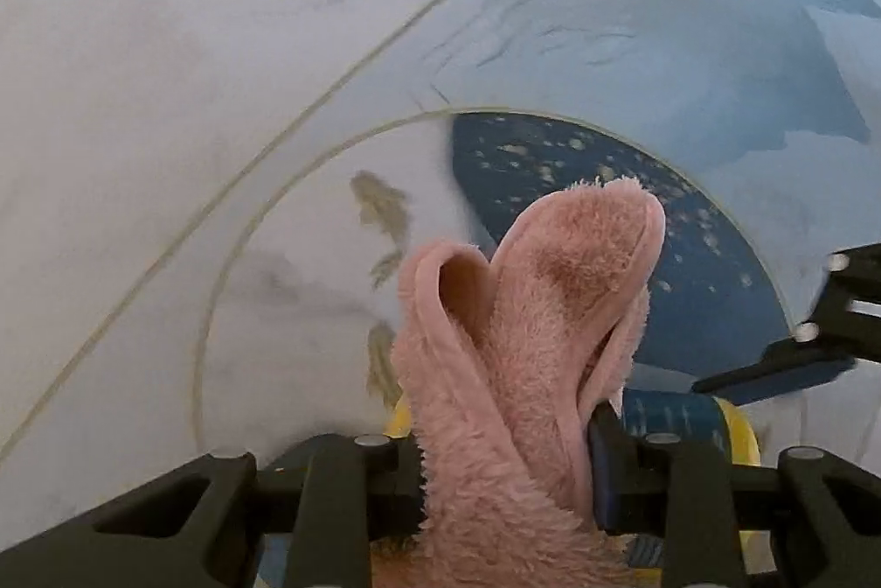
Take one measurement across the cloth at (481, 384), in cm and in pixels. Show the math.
Physical size ≈ 4.5 cm
Edges: (397, 376), (619, 397)
Size in pixels = √((619 − 397)² + (397 − 376)²) = 223 px
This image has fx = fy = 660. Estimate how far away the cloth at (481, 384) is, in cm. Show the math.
Distance = focal length × physical size / size in pixels = 660 × 4.5 / 223 = 13.3 cm
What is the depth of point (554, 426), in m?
0.120
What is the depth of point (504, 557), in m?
0.100
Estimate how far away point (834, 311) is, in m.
0.202
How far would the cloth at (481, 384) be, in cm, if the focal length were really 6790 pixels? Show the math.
Distance = focal length × physical size / size in pixels = 6790 × 4.5 / 223 = 137.0 cm
